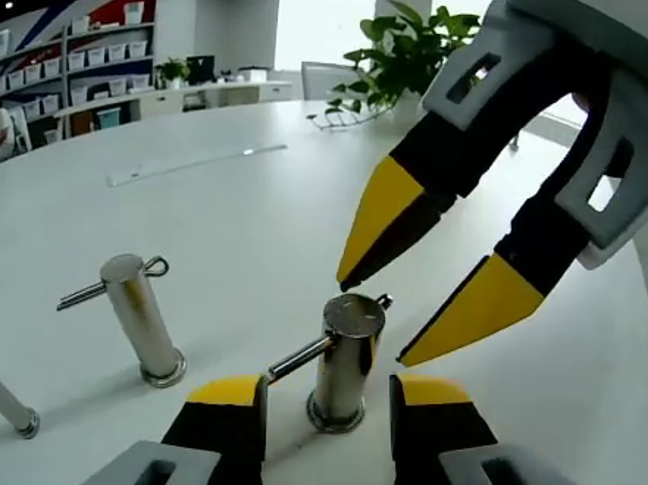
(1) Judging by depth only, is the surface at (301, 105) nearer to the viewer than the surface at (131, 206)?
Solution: No.
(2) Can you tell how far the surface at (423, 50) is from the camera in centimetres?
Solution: 61.4
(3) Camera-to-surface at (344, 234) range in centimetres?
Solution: 26.8
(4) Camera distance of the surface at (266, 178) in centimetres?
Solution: 37.4
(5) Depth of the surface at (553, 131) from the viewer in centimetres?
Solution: 166.9
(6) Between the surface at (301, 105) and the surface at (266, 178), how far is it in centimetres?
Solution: 84.7
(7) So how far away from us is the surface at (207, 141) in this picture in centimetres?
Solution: 52.8
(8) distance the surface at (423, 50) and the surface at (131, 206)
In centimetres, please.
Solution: 69.4
